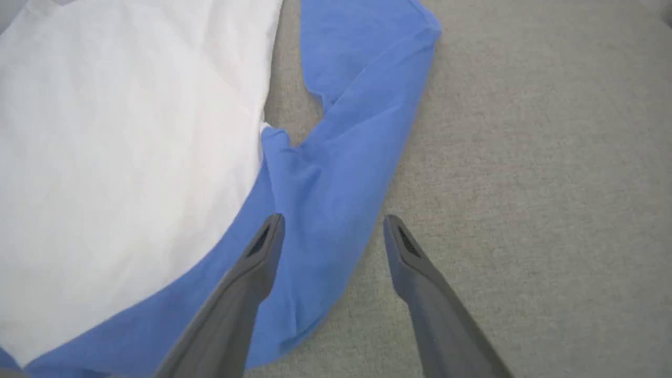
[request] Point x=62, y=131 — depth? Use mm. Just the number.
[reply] 171
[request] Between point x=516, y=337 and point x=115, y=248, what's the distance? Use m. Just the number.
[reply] 0.210
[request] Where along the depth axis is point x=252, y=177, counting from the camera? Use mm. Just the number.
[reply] 148
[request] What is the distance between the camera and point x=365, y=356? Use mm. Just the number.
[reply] 120
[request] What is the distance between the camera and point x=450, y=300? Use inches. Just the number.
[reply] 2.6
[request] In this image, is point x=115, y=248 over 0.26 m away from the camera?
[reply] No.
